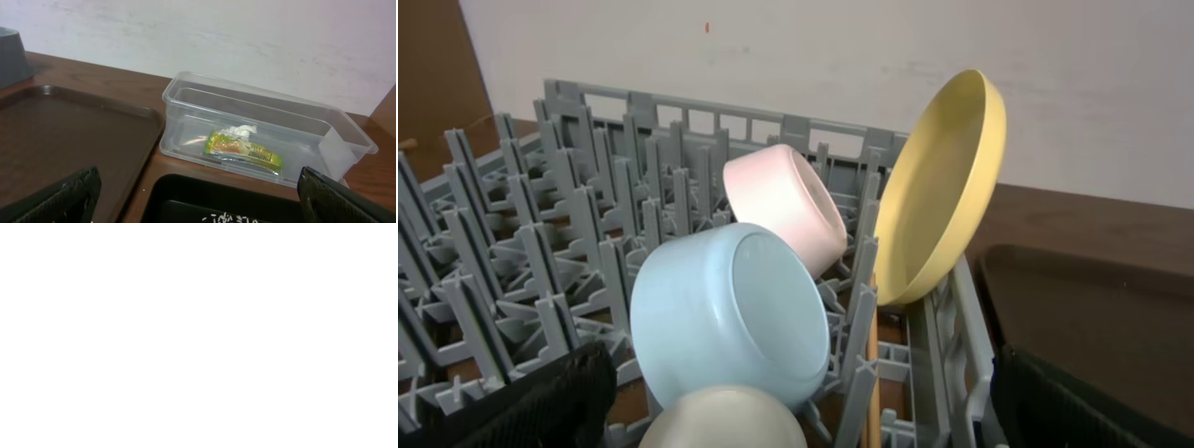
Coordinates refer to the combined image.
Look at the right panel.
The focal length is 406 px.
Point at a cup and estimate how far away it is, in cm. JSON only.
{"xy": [729, 421], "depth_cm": 14.1}
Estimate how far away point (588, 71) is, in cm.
58.2
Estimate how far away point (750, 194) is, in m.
0.28
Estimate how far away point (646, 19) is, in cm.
53.4
